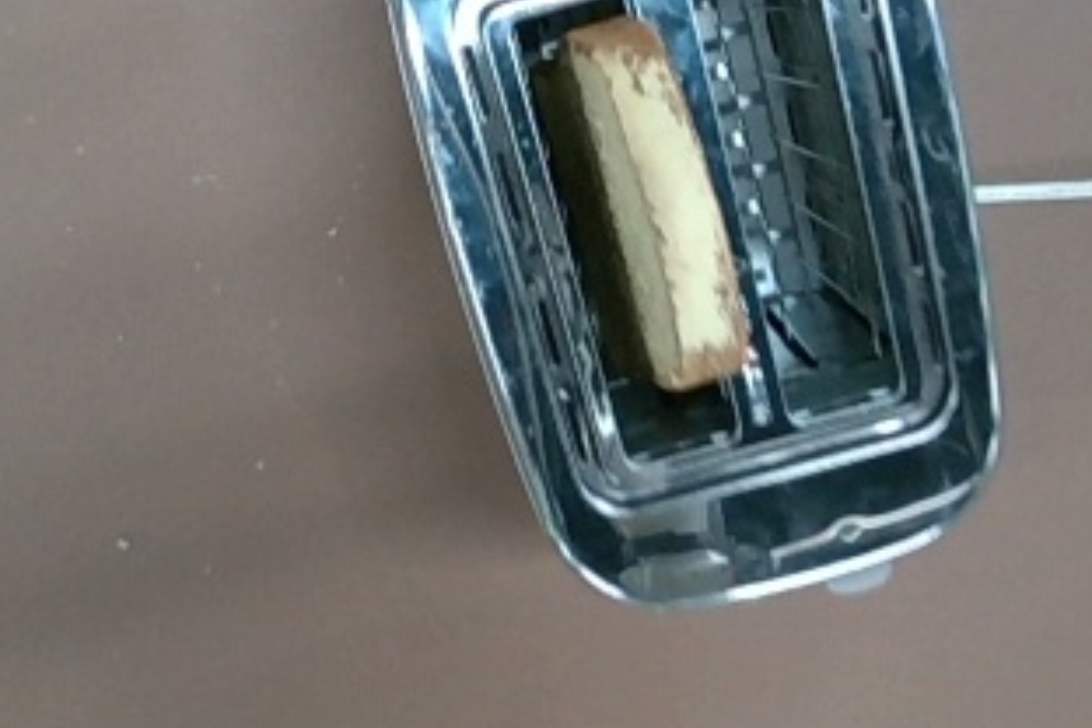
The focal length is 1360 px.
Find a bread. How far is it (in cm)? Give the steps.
Pixel: (614, 106)
Edges: (597, 26), (690, 385)
Size in pixels = √((690 - 597)² + (385 - 26)²) = 371 px
Actual size ≈ 10.3 cm
Depth = focal length × actual size / size in pixels = 1360 × 10.3 / 371 = 37.8 cm
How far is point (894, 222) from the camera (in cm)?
41.0
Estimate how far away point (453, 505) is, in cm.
61.3
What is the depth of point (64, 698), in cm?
62.9
